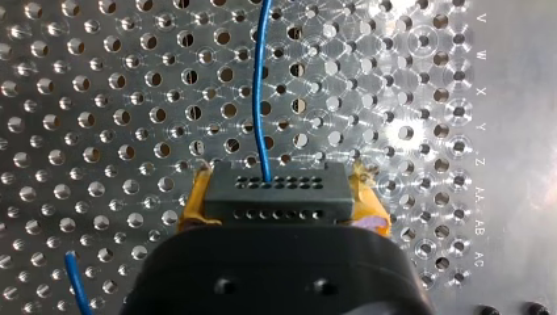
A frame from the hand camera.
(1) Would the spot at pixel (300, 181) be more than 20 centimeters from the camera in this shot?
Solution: no
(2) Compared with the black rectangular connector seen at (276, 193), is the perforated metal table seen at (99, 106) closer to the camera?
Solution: no
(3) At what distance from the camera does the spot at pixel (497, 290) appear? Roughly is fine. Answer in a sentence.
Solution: Along the camera's viewing axis, the spot at pixel (497, 290) is 24 centimeters out.
